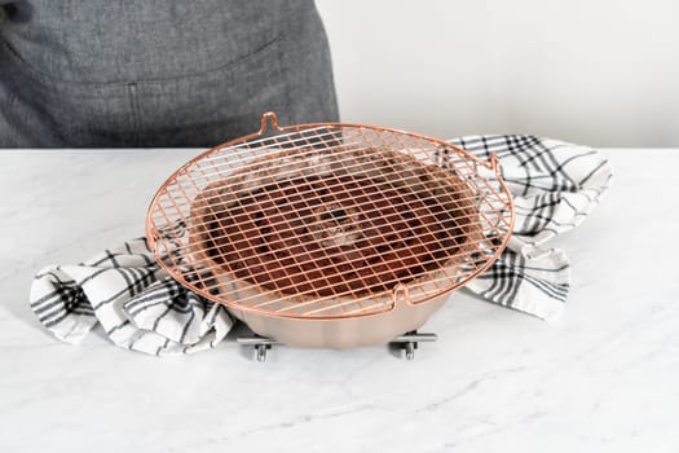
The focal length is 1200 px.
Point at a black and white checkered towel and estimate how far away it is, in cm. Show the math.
Location: (207, 322)
Opposite edges: (42, 322), (605, 188)
Span in the image = sqrt((605 - 42)^2 + (322 - 188)^2) = 579 px
Actual span: about 49.0 cm
Distance = focal length * actual span / span in the image = 1200 * 49.0 / 579 = 101.6 cm
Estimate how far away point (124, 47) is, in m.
1.33
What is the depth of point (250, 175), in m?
1.02
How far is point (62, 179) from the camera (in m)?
1.18
